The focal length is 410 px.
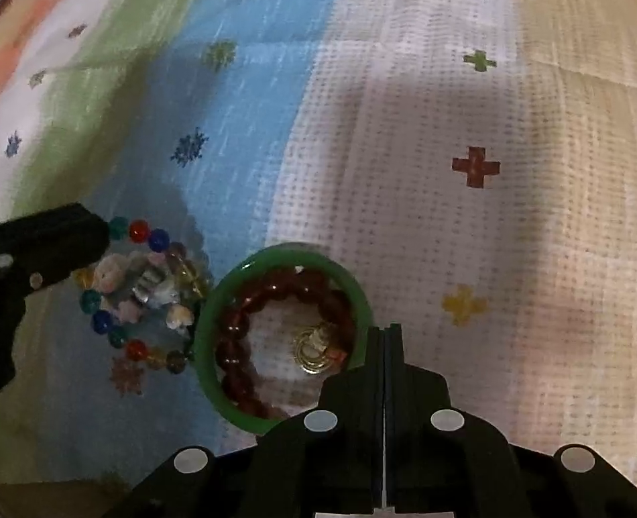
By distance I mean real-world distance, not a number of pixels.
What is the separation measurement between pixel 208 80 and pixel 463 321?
7.13 inches

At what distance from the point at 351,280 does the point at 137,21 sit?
259 mm

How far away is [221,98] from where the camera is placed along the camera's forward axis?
203 millimetres

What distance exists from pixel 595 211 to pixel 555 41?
96 mm

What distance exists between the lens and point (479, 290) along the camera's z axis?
5.71 inches

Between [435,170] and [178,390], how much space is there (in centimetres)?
14.4

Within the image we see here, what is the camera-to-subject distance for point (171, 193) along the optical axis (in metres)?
0.196

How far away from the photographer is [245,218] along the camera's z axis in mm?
180

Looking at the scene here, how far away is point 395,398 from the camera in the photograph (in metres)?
0.087

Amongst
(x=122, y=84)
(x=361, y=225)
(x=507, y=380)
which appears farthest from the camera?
(x=122, y=84)

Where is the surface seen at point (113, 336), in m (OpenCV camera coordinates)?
(-0.099, 0.037, 0.179)

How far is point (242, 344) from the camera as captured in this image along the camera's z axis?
0.543 ft

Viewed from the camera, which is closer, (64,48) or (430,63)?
(430,63)

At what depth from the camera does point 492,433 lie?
73 millimetres

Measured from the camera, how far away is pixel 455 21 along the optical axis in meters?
0.180

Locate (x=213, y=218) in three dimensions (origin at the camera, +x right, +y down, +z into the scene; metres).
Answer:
(-0.048, -0.018, 0.185)

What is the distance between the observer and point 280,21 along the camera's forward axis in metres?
0.209

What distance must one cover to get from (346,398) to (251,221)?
10.6 cm

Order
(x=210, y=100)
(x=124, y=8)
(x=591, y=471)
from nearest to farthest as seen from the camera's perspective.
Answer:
(x=591, y=471) < (x=210, y=100) < (x=124, y=8)

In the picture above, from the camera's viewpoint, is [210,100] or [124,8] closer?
[210,100]

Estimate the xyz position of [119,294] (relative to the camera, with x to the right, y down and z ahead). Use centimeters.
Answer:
(-9.8, 1.8, 18.6)

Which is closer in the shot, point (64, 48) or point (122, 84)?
point (122, 84)
